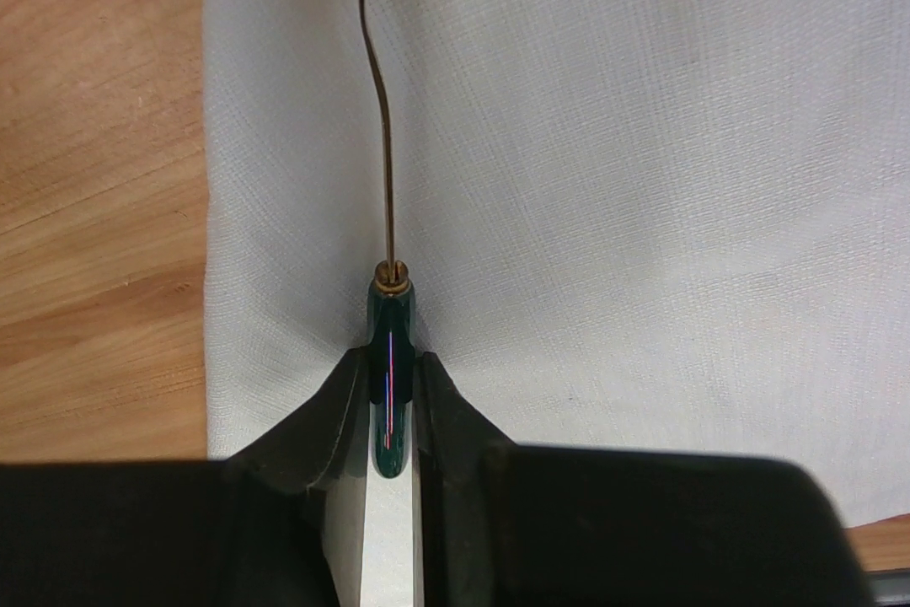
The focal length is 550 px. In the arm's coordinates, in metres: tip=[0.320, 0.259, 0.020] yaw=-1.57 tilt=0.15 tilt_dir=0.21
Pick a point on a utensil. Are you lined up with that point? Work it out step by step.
Utensil: pixel (388, 379)
Spot straight below the gripper: (386, 351)
Error right in the image: about 0.001 m
Error up in the image: about 0.004 m
Image right, in the arm's axes = (cos(yaw), sin(yaw)) = (cos(-1.57), sin(-1.57)) = (0.001, -1.000)
Image up, in the arm's axes = (-sin(yaw), cos(yaw)) = (1.000, 0.001)
Move = error right * image right + error up * image up = 0.001 * (0.001, -1.000) + 0.004 * (1.000, 0.001) = (0.004, -0.001) m
Goal = tip + move = (0.320, 0.259) + (0.004, -0.001) = (0.324, 0.258) m
Distance to move = sqrt(0.004^2 + (-0.001)^2) = 0.004 m
Lined up (within 0.02 m)? 0.004 < 0.02, so yes
